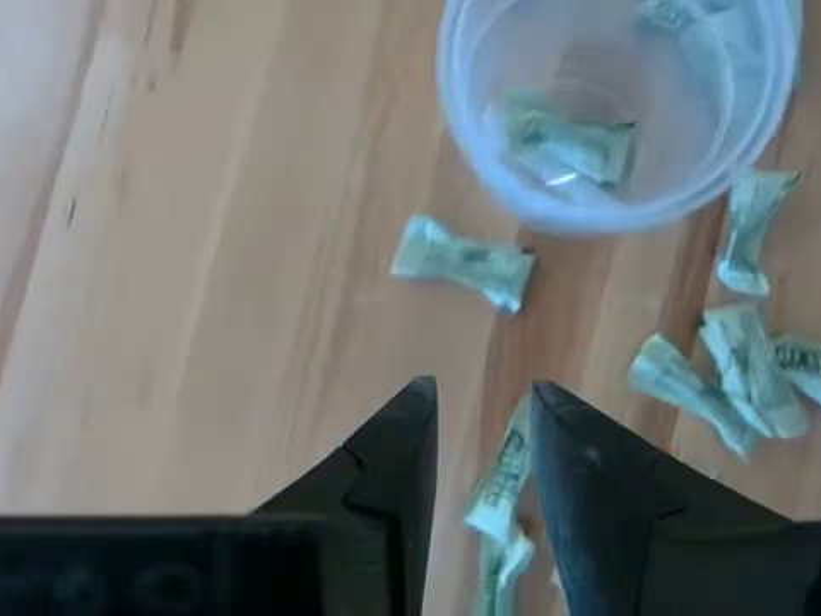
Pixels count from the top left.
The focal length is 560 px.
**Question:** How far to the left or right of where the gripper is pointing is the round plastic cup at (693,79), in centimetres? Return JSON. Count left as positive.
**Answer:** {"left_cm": -10.5}

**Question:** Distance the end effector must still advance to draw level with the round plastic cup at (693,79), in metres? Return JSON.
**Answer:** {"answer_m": 0.176}

